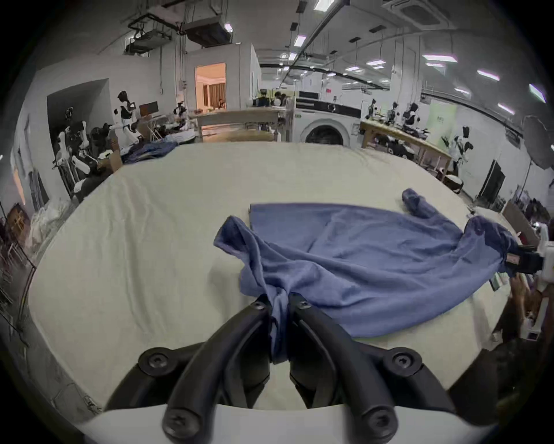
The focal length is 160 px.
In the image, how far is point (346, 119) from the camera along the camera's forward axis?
112.1 cm

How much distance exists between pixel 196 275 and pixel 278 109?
137.3 centimetres

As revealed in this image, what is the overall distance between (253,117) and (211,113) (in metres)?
0.359

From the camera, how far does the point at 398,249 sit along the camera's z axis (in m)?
0.218

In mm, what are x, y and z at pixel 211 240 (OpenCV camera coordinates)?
(-121, 34, 283)

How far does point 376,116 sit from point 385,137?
183.2 centimetres

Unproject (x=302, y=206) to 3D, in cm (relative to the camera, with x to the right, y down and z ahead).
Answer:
(5.5, -3.5, 35.3)

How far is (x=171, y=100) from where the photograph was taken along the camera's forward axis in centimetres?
363.3

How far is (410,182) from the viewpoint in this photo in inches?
22.61

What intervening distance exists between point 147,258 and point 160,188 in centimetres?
27.7

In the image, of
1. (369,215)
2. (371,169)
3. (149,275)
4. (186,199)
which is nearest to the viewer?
(149,275)

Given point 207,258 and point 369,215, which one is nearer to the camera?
point 207,258

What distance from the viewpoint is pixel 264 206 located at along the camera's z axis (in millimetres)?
352

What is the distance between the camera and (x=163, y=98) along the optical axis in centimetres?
347.4

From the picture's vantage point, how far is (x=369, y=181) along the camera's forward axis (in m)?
0.527

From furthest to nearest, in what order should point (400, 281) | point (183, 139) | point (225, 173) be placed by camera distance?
point (183, 139) > point (225, 173) > point (400, 281)

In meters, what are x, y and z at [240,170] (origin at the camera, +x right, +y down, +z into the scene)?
(-0.124, -0.174, 0.522)

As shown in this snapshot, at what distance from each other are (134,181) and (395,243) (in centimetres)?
79.3

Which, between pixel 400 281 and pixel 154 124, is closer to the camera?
pixel 400 281

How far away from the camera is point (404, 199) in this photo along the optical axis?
40.8 centimetres

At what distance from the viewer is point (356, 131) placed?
1.187 metres

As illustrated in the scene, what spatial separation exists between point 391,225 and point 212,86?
6.908m

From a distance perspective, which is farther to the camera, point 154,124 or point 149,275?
point 154,124
